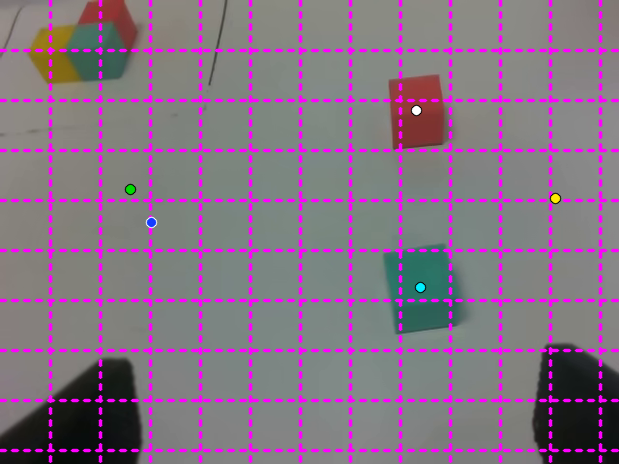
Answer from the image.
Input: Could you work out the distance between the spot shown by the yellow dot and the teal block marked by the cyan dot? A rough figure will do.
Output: Best guess: 143 mm.
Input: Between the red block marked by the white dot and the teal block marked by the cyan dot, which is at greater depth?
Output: The red block, by depth.
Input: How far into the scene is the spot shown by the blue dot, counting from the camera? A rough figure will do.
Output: Close to 479 mm.
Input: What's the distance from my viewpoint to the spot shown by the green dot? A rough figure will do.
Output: 506 mm or so.
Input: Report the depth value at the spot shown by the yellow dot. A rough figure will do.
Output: It's roughly 432 mm from the lens.
